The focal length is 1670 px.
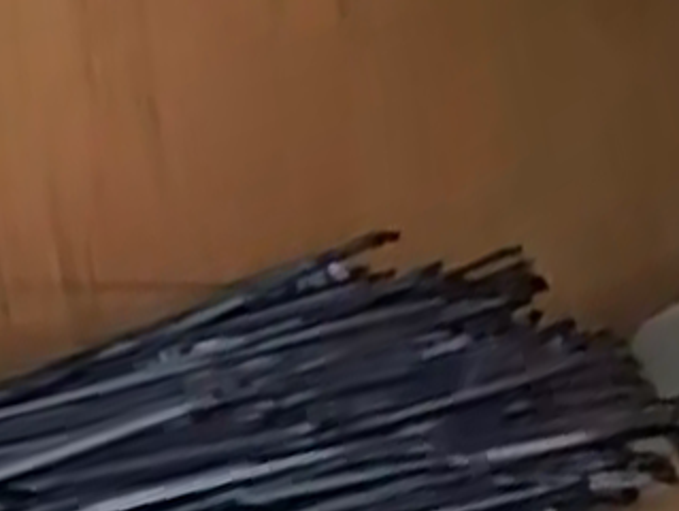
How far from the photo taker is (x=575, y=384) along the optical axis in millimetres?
617

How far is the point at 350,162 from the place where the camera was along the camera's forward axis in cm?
70.3

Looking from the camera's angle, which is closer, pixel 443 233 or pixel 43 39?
pixel 43 39

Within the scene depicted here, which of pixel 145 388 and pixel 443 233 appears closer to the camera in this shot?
pixel 145 388

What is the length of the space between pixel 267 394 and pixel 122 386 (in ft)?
0.167

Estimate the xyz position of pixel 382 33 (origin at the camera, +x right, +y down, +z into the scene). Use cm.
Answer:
(1.7, -8.9, 68.4)

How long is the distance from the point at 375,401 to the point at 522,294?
0.115 m

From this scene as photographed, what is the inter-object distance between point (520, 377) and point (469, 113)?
0.139 meters

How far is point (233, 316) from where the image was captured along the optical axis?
630mm

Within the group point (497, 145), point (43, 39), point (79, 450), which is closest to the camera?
point (79, 450)

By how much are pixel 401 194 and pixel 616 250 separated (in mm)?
136

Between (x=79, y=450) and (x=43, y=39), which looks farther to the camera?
(x=43, y=39)

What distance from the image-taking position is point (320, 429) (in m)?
0.585

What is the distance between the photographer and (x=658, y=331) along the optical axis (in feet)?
2.623

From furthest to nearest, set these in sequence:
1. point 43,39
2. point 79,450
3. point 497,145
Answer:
point 497,145 → point 43,39 → point 79,450

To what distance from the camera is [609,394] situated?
620mm

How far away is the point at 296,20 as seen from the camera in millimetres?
672

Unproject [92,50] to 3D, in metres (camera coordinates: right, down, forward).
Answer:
(-0.096, -0.079, 0.653)

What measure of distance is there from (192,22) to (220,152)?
5.7 centimetres

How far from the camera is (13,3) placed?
62.3 cm

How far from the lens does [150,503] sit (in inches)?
21.40

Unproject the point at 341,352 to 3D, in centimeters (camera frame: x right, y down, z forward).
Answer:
(0.1, 3.6, 61.5)

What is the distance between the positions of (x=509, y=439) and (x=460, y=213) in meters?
0.157
